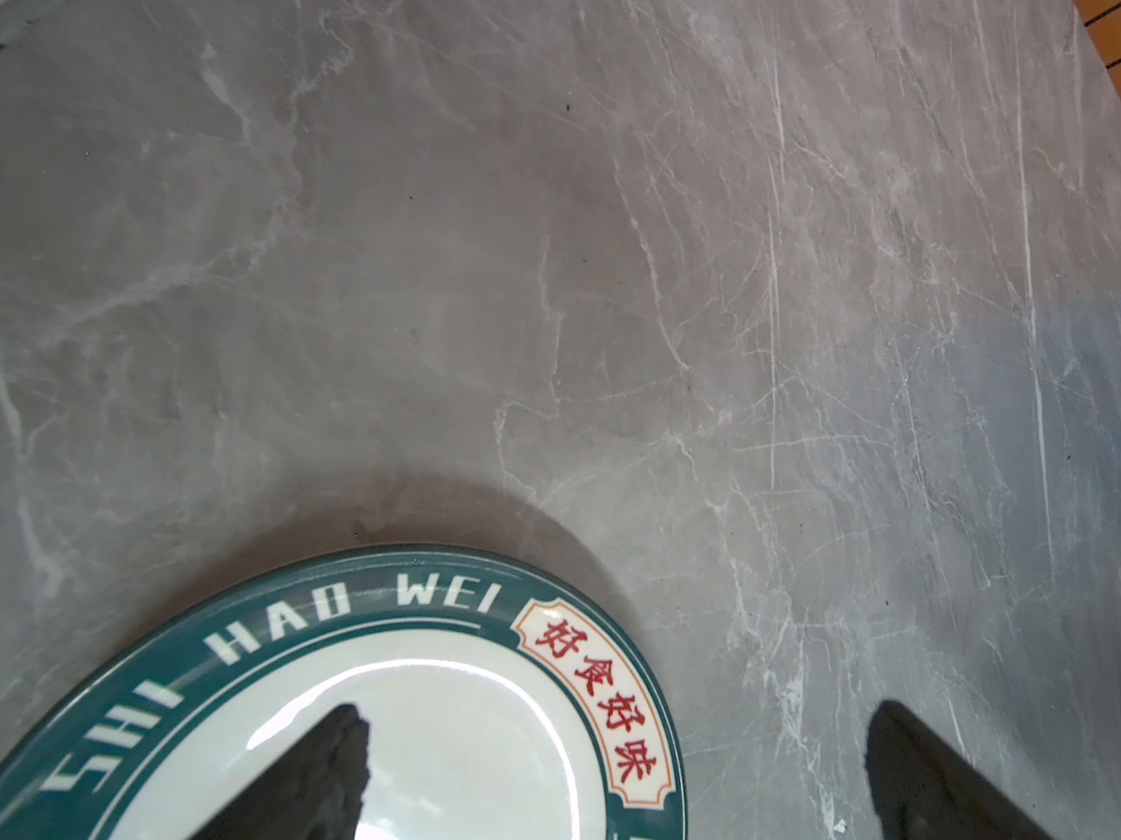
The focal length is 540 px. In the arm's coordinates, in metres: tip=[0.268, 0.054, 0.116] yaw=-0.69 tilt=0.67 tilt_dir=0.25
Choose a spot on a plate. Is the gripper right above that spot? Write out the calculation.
Plate: pixel (523, 812)
Spot straight below the gripper: (494, 611)
Gap right in the image ≈ 0.013 m
Gap up in the image ≈ -0.068 m
Image right, in the arm's axes = (cos(yaw), sin(yaw)) = (cos(-0.69), sin(-0.69)) = (0.771, -0.637)
Image up, in the arm's axes = (-sin(yaw), cos(yaw)) = (0.637, 0.771)
Move = gap right * image right + gap up * image up = 0.013 * (0.771, -0.637) + (-0.068) * (0.637, 0.771) = (-0.033, -0.061) m
Target = tip + move = (0.268, 0.054) + (-0.033, -0.061) = (0.235, -0.007) m
Distance to move = sqrt((-0.033)^2 + (-0.061)^2) = 0.069 m
Lined up (within 0.02 m)? 0.069 >= 0.02, so no
